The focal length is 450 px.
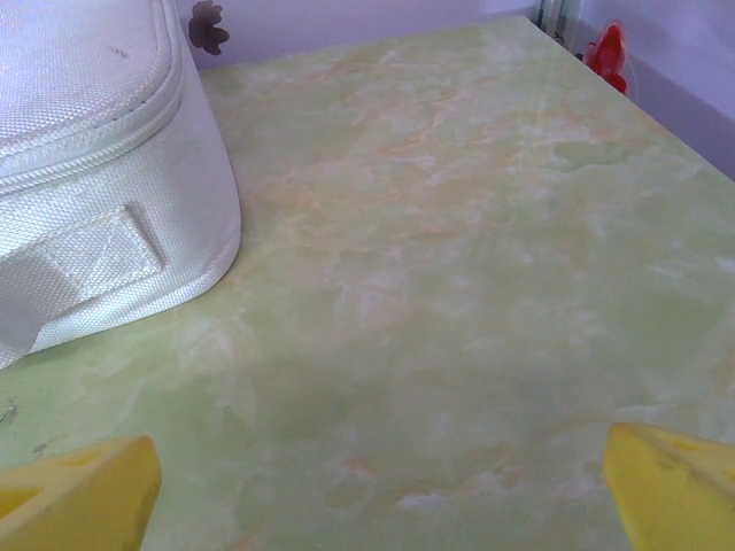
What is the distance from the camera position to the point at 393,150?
0.908 ft

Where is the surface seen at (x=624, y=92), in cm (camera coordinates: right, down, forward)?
(21.8, -15.8, 38.1)

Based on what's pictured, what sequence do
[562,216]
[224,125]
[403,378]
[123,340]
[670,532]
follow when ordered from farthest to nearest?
[224,125], [562,216], [123,340], [403,378], [670,532]

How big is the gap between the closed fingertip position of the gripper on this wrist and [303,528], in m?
0.071

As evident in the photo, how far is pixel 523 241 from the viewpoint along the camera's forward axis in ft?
0.721

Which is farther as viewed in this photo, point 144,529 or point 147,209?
point 147,209

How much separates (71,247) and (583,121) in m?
0.289

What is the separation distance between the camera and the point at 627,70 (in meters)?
0.372

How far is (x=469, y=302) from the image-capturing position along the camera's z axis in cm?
19.8

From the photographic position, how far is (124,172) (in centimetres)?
15.0

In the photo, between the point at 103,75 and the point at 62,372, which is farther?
the point at 62,372

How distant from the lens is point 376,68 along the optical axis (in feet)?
1.159

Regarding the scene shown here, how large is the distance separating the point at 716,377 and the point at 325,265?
0.546ft

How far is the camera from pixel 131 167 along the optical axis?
0.494ft

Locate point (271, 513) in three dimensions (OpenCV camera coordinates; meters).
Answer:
(-0.033, 0.079, 0.147)

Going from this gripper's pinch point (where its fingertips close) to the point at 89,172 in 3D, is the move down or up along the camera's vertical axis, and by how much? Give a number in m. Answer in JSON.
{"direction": "up", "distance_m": 0.070}

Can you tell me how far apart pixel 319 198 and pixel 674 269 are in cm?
17.9

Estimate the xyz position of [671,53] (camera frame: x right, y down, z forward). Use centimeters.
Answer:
(22.3, -16.5, 32.8)

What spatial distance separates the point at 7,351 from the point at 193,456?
0.283 ft

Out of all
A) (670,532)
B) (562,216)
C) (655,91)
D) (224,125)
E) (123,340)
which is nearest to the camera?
(670,532)

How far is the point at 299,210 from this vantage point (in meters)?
0.245

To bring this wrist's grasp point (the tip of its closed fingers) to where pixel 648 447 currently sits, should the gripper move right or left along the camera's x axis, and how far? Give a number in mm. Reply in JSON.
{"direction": "right", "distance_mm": 48}

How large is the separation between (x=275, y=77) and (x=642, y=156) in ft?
0.882

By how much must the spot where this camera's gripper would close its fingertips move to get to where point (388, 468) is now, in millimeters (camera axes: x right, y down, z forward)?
(4, 30, 61)

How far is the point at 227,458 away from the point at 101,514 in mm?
86

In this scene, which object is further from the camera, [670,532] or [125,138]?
[125,138]

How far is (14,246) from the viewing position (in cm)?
15.0
